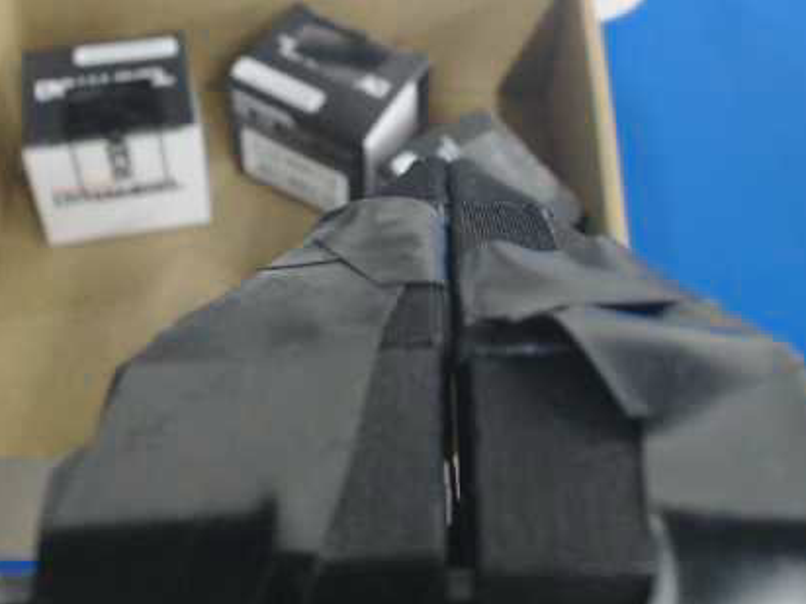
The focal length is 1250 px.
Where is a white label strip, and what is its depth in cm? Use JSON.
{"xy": [249, 71], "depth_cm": 36.7}
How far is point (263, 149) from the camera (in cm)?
38.2
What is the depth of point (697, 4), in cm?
46.1
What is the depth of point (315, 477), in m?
0.067
